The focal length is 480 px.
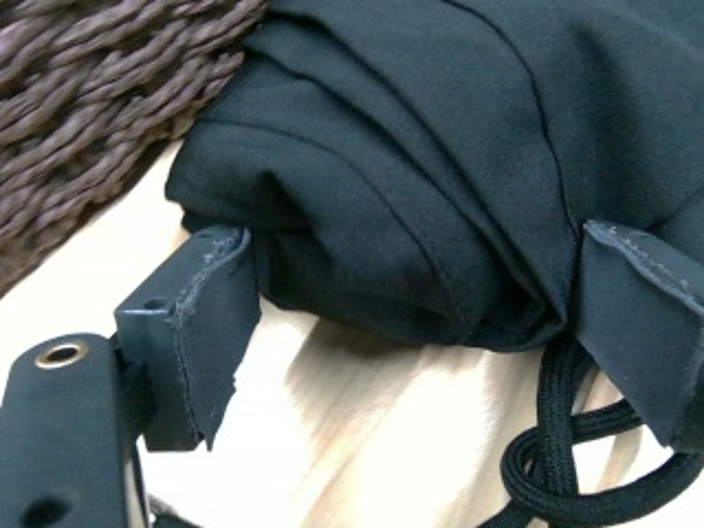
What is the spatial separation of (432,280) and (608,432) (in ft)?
0.150

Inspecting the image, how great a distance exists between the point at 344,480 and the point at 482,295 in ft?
0.171

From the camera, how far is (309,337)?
119 mm

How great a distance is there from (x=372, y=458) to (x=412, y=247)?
52mm

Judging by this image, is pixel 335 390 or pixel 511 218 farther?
pixel 335 390

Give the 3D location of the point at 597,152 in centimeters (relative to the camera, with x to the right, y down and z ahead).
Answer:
(4.8, -2.2, 9.0)

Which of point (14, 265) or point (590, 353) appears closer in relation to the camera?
point (590, 353)

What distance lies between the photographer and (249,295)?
95mm

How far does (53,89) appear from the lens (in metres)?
0.110

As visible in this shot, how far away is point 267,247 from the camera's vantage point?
0.320 ft

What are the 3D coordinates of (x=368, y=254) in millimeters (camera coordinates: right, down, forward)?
(3, -2, 86)

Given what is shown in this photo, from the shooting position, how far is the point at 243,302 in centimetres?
9.3

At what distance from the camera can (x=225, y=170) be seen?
92 mm

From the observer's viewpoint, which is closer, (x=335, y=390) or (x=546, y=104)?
(x=546, y=104)

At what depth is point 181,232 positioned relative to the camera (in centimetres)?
13.4

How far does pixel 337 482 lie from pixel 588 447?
5.3 cm

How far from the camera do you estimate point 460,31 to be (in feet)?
0.293

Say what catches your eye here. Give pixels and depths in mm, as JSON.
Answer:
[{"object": "cloth", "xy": [467, 166], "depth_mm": 85}, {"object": "black drawstring", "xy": [553, 463], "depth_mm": 85}]
